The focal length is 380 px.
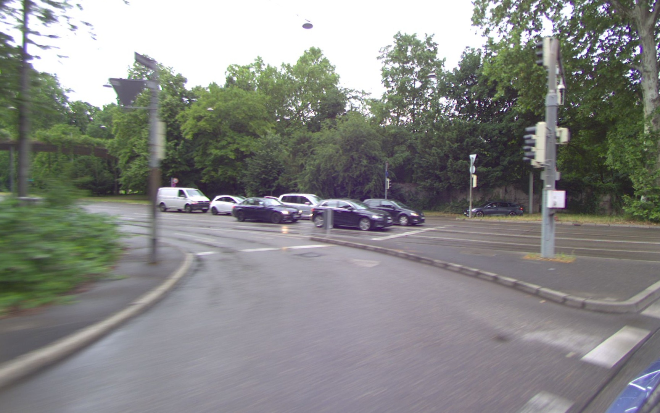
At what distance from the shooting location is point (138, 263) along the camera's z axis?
27.7 feet

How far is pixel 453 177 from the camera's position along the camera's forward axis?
33.2m

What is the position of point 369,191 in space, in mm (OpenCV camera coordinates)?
(3875, -1364, 36798)

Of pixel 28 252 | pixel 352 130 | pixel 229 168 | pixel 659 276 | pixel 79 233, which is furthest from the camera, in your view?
pixel 229 168

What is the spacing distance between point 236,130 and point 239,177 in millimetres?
8205

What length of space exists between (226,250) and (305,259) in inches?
110

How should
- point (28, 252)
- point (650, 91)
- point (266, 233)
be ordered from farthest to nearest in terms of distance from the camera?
point (650, 91) > point (266, 233) > point (28, 252)

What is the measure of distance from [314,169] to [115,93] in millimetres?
28532

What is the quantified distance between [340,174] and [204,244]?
23.4m

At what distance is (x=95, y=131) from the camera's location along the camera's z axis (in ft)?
240

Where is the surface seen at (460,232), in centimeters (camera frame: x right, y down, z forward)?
(589, 113, 1705)

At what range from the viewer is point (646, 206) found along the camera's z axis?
22.7m

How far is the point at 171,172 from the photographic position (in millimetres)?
47052

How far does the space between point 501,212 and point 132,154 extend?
50.3 metres

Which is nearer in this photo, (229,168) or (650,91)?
(650,91)

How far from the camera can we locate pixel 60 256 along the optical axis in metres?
5.88

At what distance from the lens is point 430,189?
123 feet

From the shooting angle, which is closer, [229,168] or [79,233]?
[79,233]

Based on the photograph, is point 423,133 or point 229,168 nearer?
point 423,133

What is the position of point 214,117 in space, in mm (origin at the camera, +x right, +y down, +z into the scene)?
(-14536, -10783, 47766)

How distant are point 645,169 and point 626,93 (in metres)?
5.35

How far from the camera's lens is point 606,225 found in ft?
70.3

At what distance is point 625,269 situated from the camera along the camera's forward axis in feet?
23.6
